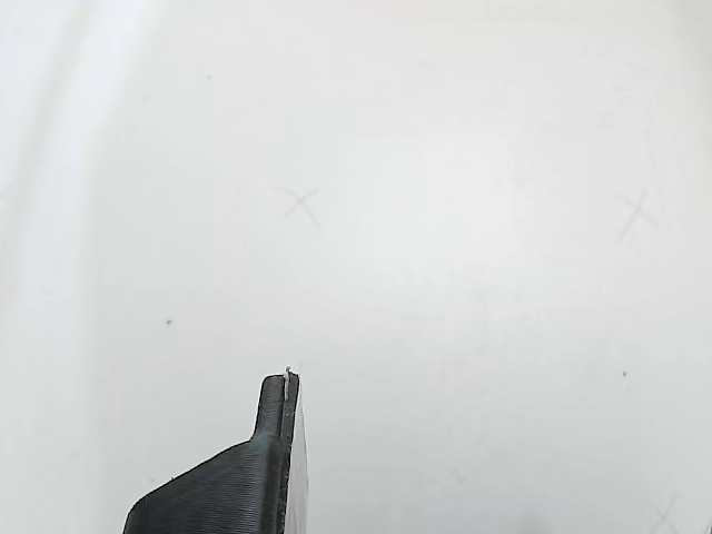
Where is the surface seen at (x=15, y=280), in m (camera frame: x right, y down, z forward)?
(-0.112, 0.003, 0.212)

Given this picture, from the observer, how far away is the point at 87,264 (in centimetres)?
21.6

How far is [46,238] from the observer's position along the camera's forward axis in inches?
8.58

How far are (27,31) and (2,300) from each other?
0.352ft

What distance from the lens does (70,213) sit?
0.221 meters

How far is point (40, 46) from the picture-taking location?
9.60 inches

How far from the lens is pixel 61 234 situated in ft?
0.718

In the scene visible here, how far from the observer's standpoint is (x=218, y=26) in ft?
0.818

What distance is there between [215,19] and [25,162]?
0.083 m

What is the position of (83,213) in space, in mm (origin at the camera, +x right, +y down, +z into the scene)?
(-91, -18, 222)

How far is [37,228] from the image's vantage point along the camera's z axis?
21.9 cm

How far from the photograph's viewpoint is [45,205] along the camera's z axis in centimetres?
22.2

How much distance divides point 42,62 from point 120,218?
0.075 m

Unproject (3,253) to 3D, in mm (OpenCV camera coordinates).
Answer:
(-118, -5, 215)

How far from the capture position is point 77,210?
0.222 m
